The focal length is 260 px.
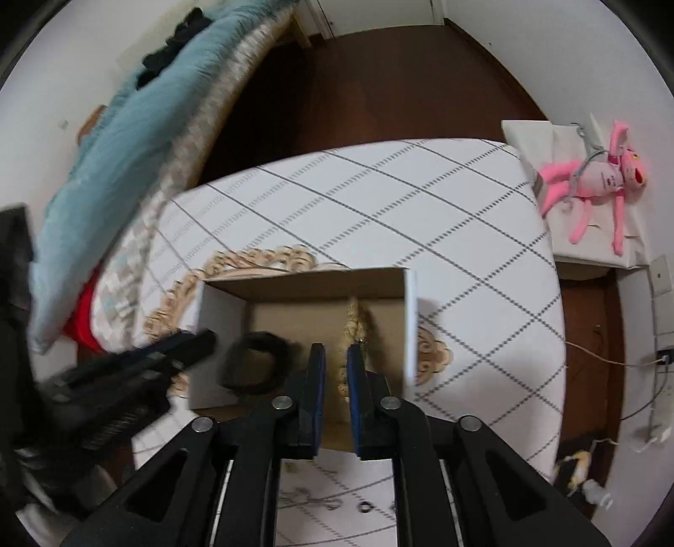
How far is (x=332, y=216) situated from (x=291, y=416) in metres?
0.22

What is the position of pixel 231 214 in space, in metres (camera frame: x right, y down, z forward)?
(-0.137, -0.095, 0.315)

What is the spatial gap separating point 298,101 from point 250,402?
4.310 feet

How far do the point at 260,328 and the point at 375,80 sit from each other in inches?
49.95

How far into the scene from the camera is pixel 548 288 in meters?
0.18

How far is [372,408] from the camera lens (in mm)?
78

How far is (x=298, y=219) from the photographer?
0.28 m

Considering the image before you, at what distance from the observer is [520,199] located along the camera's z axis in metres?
0.21

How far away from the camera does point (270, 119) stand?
3.448 feet

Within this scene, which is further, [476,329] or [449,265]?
[449,265]

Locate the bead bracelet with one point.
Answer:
[356, 324]

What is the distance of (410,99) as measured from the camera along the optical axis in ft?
2.78

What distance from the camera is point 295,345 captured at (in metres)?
0.24

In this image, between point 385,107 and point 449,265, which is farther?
point 385,107

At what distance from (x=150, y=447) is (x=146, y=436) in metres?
0.02

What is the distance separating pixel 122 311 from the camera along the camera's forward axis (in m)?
0.35

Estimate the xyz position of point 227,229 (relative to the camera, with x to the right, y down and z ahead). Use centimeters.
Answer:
(-13.8, -7.3, 30.9)
